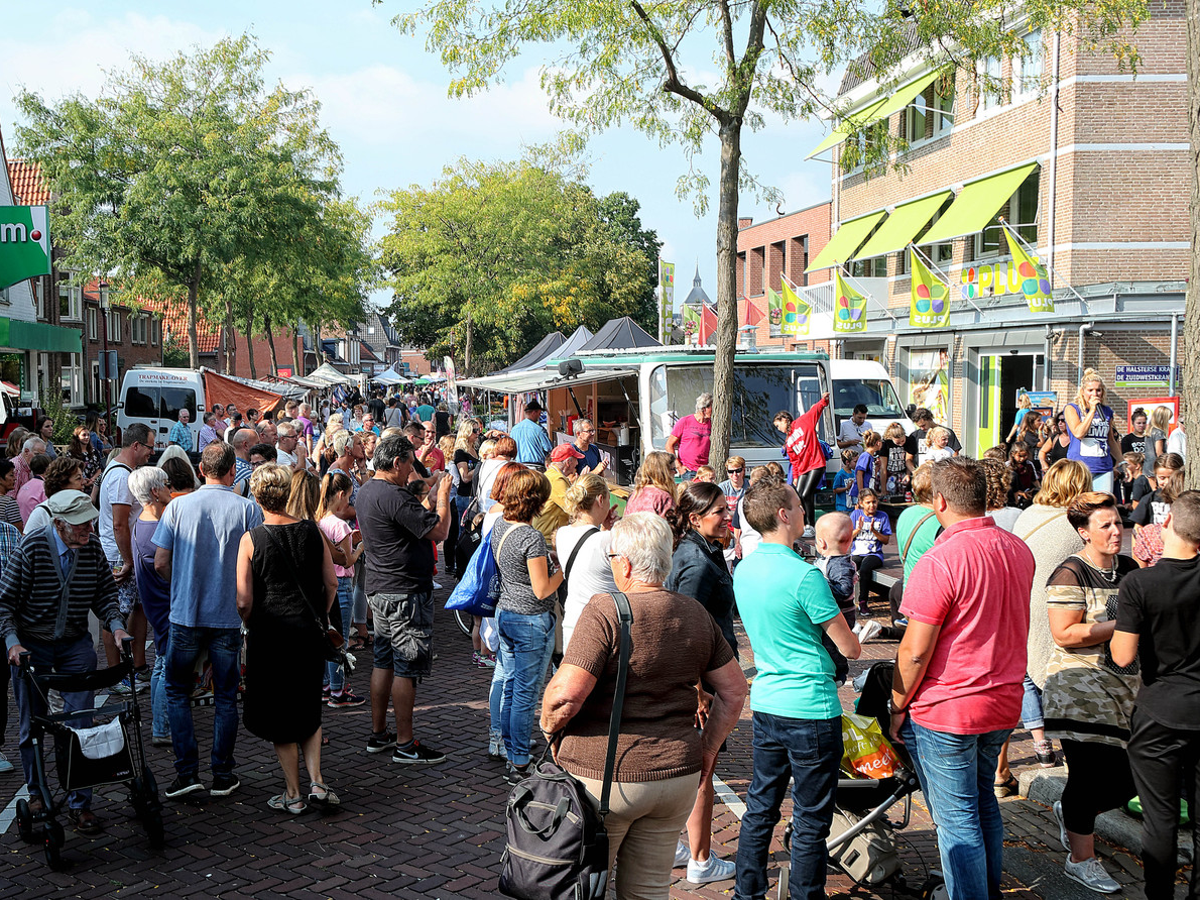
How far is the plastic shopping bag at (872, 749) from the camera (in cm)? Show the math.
Endpoints: (872, 717), (872, 778)
True size ≈ 26.5 cm
Size in pixels = 778 - 717 = 61 px
Focal length ≈ 1060 px
Depth = focal length × true size / size in pixels = 1060 × 26.5 / 61 = 460.5 cm
